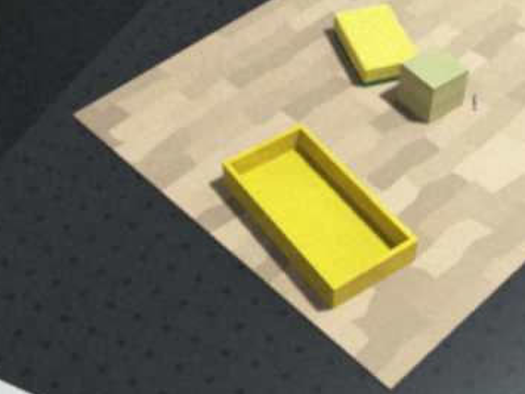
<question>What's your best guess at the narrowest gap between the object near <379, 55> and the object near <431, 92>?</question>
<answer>11 mm</answer>
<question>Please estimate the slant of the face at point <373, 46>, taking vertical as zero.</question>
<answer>90°</answer>
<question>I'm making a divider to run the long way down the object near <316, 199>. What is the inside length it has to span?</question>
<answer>157 mm</answer>
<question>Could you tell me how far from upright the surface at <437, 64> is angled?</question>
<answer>90°</answer>
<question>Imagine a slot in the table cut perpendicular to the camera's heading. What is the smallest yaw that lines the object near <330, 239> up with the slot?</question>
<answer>56°</answer>
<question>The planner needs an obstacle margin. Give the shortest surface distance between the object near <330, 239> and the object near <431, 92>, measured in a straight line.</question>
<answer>115 mm</answer>
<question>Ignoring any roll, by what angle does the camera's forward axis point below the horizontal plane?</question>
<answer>49°</answer>
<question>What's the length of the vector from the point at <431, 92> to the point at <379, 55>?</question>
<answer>83 mm</answer>
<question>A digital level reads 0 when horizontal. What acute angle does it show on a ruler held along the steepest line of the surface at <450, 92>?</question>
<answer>90°</answer>
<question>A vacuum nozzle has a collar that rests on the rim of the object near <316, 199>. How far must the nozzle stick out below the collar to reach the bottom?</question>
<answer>23 mm</answer>
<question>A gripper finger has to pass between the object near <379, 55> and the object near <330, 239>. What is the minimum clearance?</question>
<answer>101 mm</answer>
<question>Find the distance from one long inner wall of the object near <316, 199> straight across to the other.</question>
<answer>77 mm</answer>
